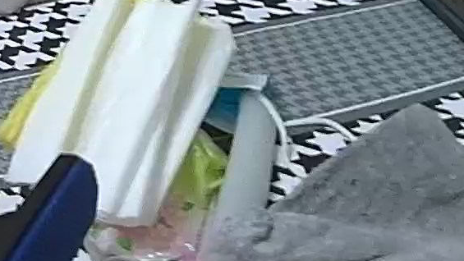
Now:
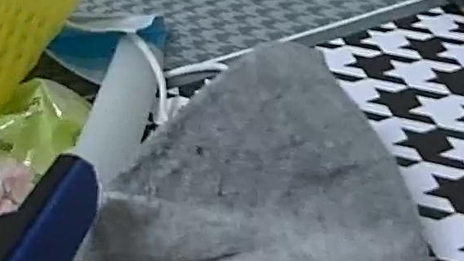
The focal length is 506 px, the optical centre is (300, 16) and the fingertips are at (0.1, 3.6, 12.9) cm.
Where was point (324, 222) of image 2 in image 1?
[443, 232]
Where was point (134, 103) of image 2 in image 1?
[262, 148]
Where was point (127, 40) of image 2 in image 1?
[251, 96]
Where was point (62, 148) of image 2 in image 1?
[210, 182]
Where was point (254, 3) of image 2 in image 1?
[343, 71]
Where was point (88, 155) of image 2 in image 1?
[234, 187]
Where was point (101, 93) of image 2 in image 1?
[235, 139]
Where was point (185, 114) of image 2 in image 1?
[342, 155]
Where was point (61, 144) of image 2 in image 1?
[209, 178]
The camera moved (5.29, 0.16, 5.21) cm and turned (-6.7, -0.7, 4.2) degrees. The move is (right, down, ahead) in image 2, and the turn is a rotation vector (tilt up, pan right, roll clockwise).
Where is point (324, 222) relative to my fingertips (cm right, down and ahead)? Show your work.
Same point in image 1: (443, 232)
Lens distortion: too large to triangulate
Depth by eye ≈ 12.3 cm
Right of the camera ≈ 0.6 cm
Down from the camera ≈ 5.3 cm
Offset = (right, down, depth) - fingertips = (0.6, 5.3, 12.3) - (0.1, 3.6, 12.9) = (0.5, 1.7, -0.6) cm
Between the fingers? maybe
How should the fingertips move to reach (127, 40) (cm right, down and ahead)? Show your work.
Same point in image 1: (251, 96)
Lens distortion: small
Without the rotation = (251, 96) rotated by (6.7, 0.7, -4.2) degrees = (262, 39)
Parallax in x = 262 - 127 = 135 px
Pixels from centre = 262 - 300 = -38 px
Depth = (focal length × move right - pixels from centre × move ahead) / parallax = (506 × 5.29 - (-38) × 5.21) / 135 = (2676.74 - (-197.98)) / 135 = 2874.72 / 135 = 21.3 cm
Right of the camera ≈ -7.6 cm
Down from the camera ≈ 1.1 cm
Offset = (right, down, depth) - fingertips = (-7.6, 1.1, 21.3) - (0.1, 3.6, 12.9) = (-7.7, -2.5, 8.4) cm
Between the fingers? no
